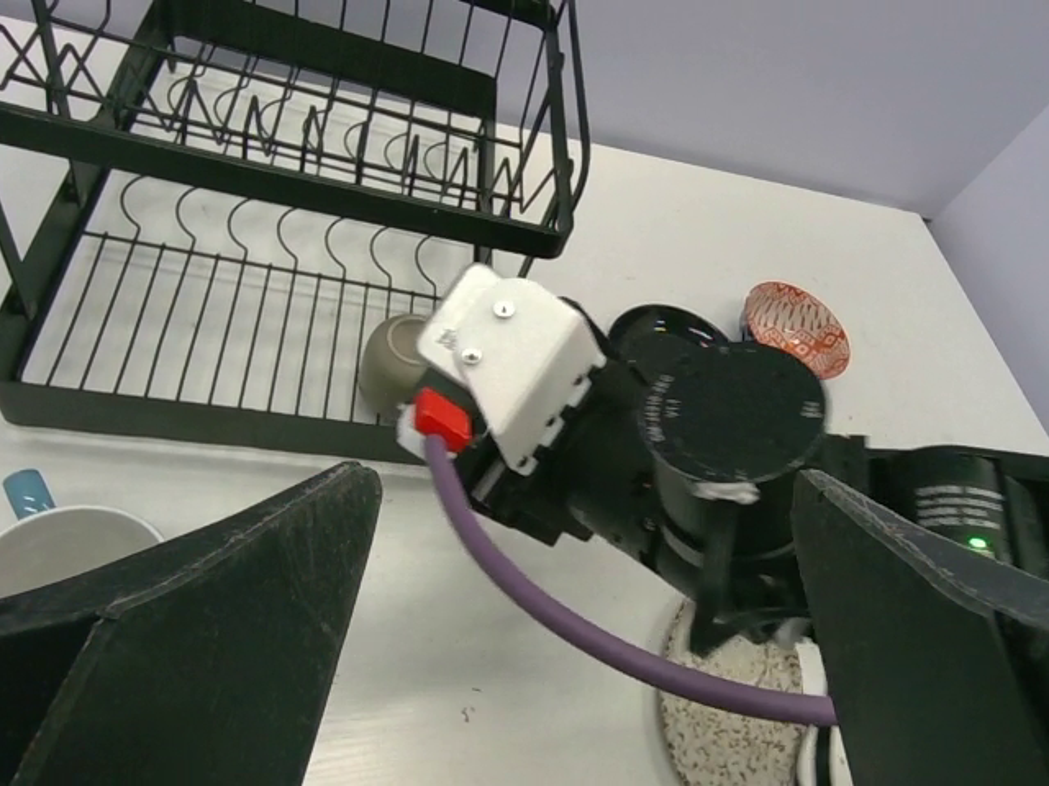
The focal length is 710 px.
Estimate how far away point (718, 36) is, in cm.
74.2
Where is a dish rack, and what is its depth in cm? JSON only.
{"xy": [172, 279], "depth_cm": 50.5}
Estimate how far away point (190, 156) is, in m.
0.28
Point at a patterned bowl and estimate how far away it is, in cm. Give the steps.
Pixel: (790, 323)
Opposite edges: (747, 301), (849, 353)
Size in the image = sqrt((849 - 747)^2 + (353 - 301)^2) = 114 px
Actual size: about 11.5 cm
Depth = focal length * actual size / size in the image = 710 * 11.5 / 114 = 71.6 cm
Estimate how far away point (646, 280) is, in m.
0.72
